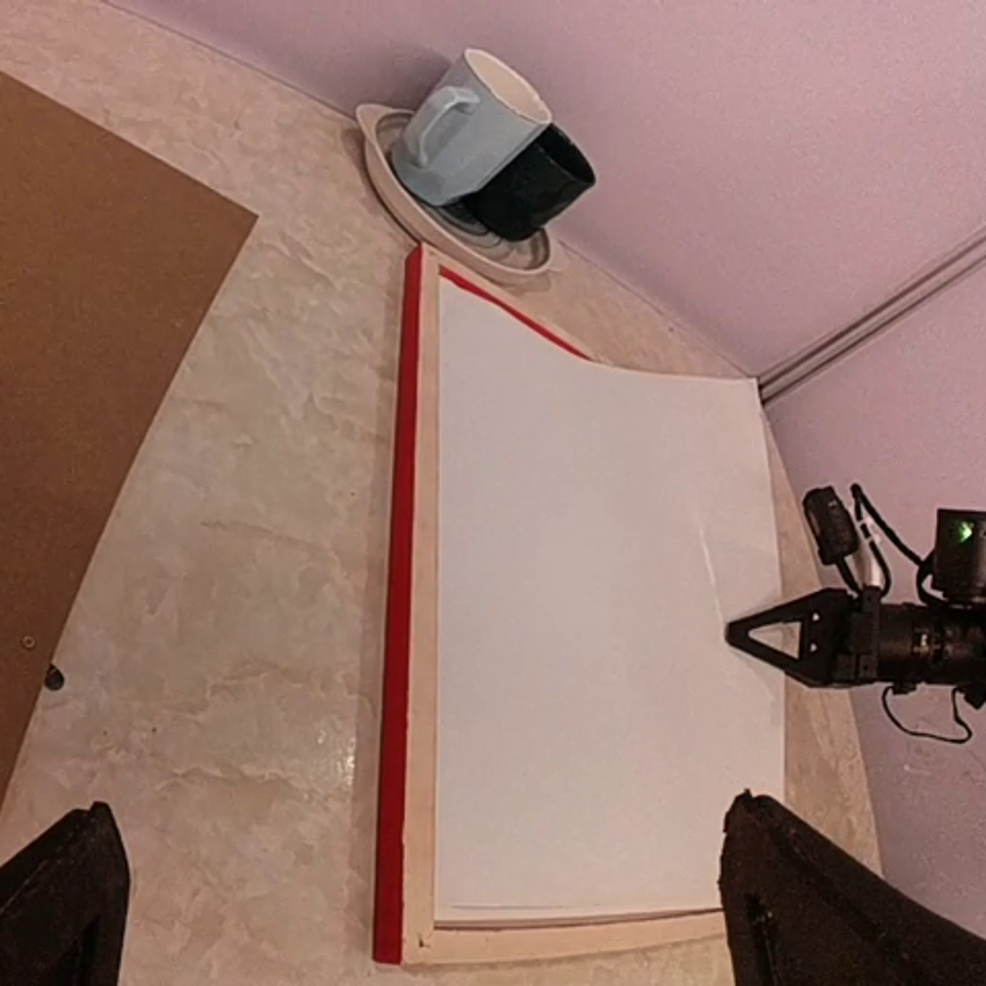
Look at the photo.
Relative to my gripper, is the white sheet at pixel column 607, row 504 on the left or the right? -> right
How far is the white sheet beyond where the jaws currently end, along the gripper axis? A rough figure will do. -> 380 millimeters
